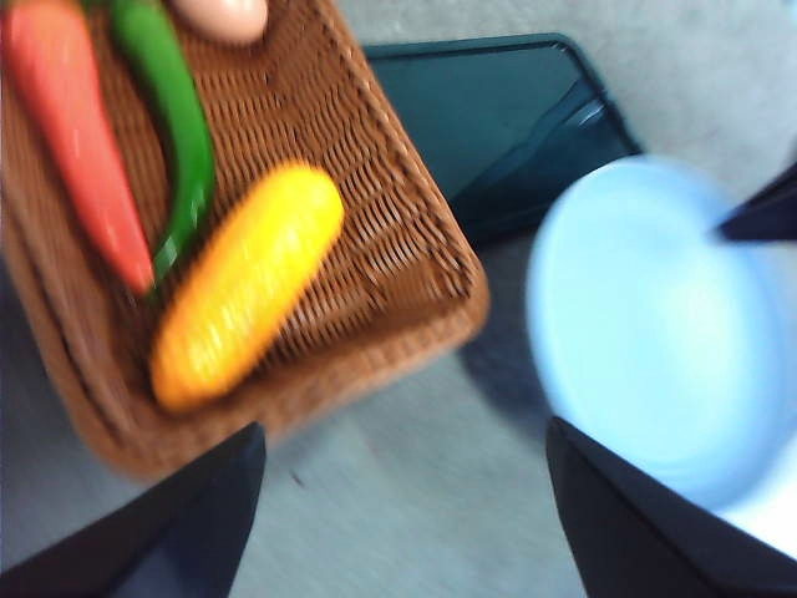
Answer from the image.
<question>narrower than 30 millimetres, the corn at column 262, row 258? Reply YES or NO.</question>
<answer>NO</answer>
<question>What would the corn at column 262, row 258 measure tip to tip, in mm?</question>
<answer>I'd say 136 millimetres.</answer>
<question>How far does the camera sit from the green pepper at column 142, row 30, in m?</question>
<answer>Around 0.295 metres.</answer>
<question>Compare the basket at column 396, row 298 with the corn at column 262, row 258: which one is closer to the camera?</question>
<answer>Looks like the corn.</answer>
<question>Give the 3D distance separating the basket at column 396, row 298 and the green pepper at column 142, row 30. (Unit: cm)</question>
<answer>Close to 19.4 centimetres.</answer>
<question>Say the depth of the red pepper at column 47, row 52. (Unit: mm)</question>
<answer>It's roughly 258 millimetres from the lens.</answer>
